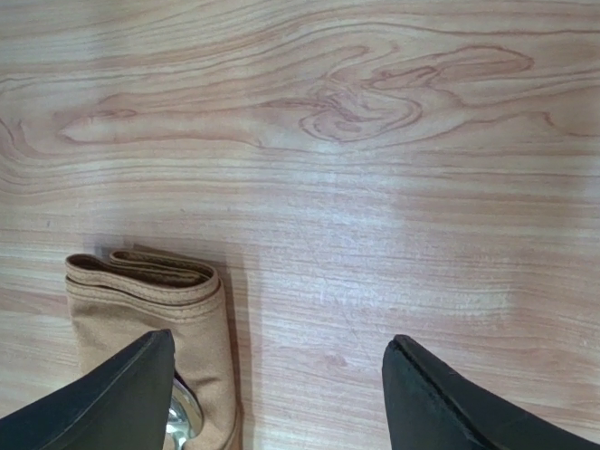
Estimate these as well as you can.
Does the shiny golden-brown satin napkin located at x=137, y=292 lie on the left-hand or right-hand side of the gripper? left
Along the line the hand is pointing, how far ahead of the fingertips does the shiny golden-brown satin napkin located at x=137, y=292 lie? 75 mm
